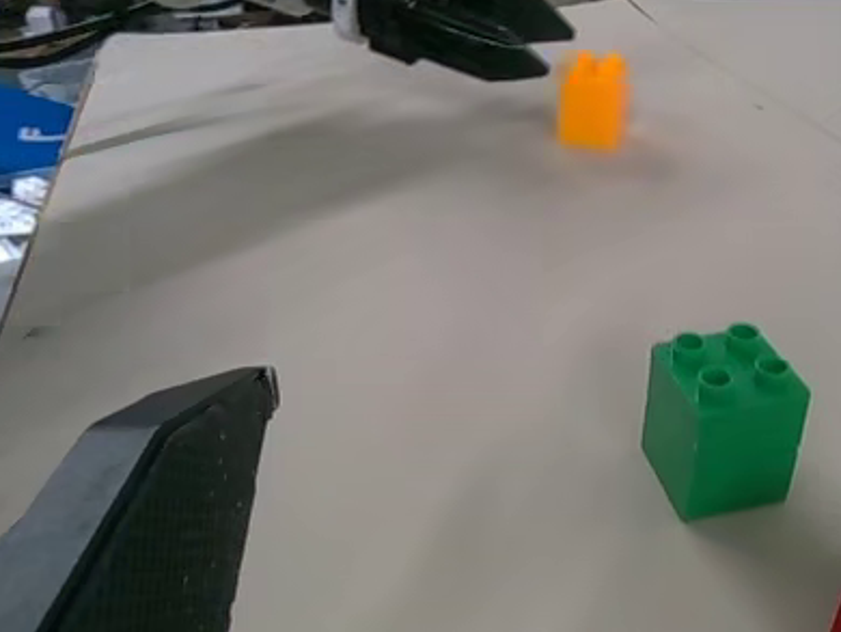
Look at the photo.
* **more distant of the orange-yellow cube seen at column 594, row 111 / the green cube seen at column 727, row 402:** the orange-yellow cube
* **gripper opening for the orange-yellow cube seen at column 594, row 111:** 0.03 metres
